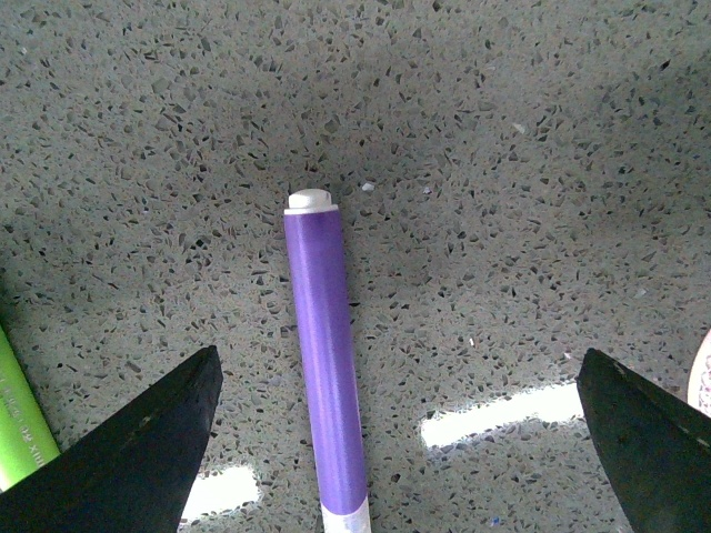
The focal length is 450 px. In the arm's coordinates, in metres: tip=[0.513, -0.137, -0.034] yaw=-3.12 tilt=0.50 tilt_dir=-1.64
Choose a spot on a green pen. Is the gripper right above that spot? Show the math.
Green pen: at (28, 446)
Where the gripper would land: (376, 337)
Offset right in the picture: about -0.103 m
Offset up in the picture: about -0.033 m
Picture right, in the arm's axes = (cos(yaw), sin(yaw)) = (cos(-3.12), sin(-3.12)) = (-1.000, -0.022)
Picture up, in the arm's axes = (-sin(yaw), cos(yaw)) = (0.022, -1.000)
Move = offset right * picture right + offset up * picture up = -0.103 * (-1.000, -0.022) + (-0.033) * (0.022, -1.000) = (0.102, 0.035) m
New position = tip + move = (0.513, -0.137) + (0.102, 0.035) = (0.615, -0.102) m
Distance to move = sqrt(0.102^2 + 0.035^2) = 0.108 m
Lined up (within 0.02 m)? 0.108 >= 0.02, so no
